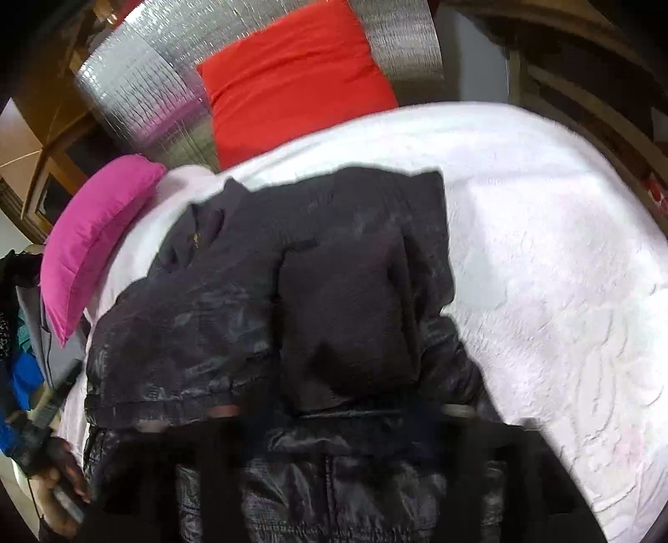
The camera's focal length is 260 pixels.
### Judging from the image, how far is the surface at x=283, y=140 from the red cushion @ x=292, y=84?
14.3 cm or so.

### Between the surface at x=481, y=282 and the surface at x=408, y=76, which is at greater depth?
That's the surface at x=408, y=76.

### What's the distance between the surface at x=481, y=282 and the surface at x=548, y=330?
Roughly 6.4 cm in a straight line.

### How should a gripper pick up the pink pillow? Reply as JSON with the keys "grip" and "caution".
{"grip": "pinch the soft fabric at an edge or corner", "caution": "keep clear of the other items beside it"}

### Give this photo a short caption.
Dark clothes laid on a bed

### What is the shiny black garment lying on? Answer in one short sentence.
It is lying on a white blanket or cover.

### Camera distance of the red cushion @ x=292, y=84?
Looks like 40.4 cm.

